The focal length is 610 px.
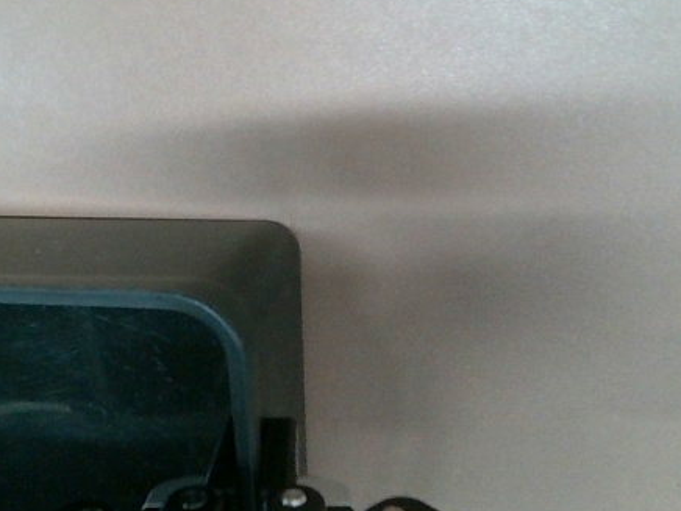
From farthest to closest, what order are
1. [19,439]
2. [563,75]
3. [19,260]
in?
1. [19,439]
2. [563,75]
3. [19,260]

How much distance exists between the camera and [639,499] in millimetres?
213

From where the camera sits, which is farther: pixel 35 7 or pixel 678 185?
pixel 35 7

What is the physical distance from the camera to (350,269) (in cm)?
21.1

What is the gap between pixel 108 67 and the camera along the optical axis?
20.7 cm

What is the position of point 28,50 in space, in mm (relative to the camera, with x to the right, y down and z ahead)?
(-115, -75, 211)

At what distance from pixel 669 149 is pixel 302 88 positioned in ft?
0.369

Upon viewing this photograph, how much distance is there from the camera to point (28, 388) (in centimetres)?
23.5

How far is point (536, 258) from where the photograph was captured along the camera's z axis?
19.8cm

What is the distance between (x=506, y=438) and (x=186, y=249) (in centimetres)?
13.1

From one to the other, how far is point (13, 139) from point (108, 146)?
4.2 cm

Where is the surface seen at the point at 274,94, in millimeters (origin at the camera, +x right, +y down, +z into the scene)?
(-22, -54, 199)

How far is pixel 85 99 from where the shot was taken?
212 mm

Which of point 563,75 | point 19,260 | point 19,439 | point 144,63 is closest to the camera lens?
point 19,260

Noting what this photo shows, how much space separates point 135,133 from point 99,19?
0.041 metres

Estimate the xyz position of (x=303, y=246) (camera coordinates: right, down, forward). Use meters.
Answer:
(-0.013, -0.003, 0.212)

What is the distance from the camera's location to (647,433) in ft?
0.678

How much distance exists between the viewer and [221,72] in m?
0.200

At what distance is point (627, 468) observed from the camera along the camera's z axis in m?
0.211

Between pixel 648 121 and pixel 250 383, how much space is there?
13.8 cm

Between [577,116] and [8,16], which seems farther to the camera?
[8,16]

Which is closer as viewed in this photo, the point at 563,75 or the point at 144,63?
the point at 563,75

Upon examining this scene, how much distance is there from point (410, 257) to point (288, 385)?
0.196 feet
